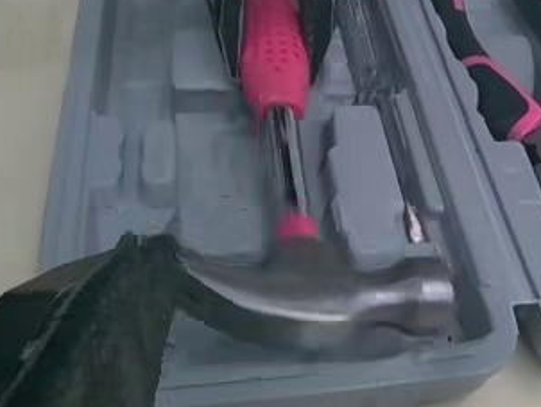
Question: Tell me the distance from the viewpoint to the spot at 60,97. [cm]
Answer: 25.0 centimetres

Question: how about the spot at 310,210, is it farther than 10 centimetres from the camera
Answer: yes

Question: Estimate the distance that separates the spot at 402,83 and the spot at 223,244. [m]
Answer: 0.091 metres

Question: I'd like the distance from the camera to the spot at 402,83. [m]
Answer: 0.242 metres

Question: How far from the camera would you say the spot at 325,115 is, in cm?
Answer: 24.0 centimetres

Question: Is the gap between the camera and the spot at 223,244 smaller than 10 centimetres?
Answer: no

